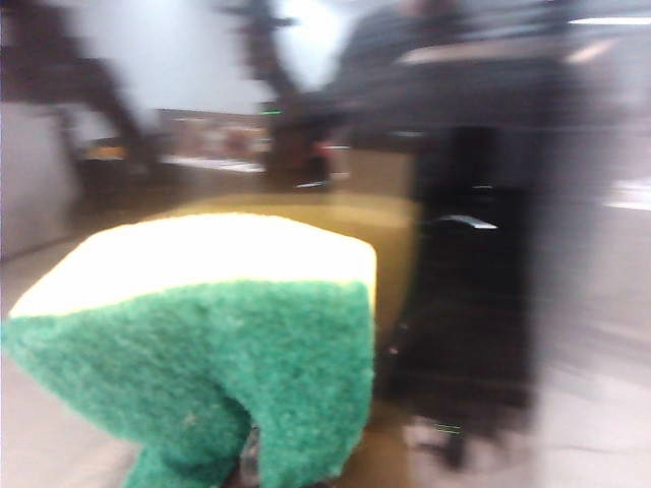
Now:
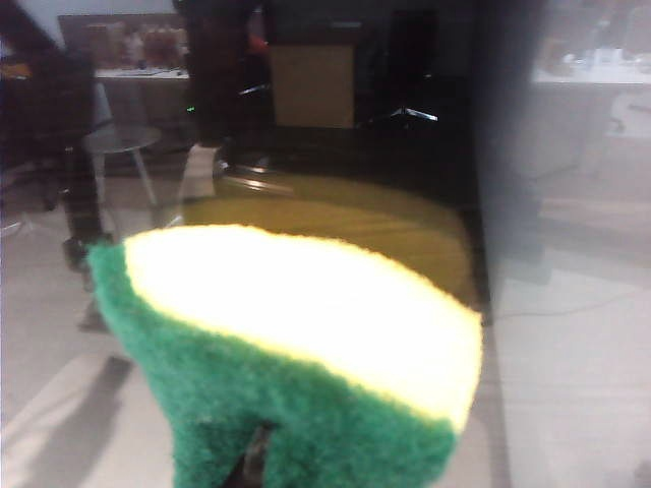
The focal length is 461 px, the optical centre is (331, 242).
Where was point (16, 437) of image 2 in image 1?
out of view
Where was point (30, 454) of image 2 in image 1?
out of view
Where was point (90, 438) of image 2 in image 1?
out of view
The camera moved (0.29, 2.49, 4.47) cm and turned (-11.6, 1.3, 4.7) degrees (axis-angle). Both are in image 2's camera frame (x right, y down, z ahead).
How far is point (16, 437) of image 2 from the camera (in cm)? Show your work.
Same point in image 1: out of view, so can't triangulate
Depth by eye ~ 68.6 cm
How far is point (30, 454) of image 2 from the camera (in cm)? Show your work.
Same point in image 1: out of view, so can't triangulate
Depth by eye ~ 66.2 cm
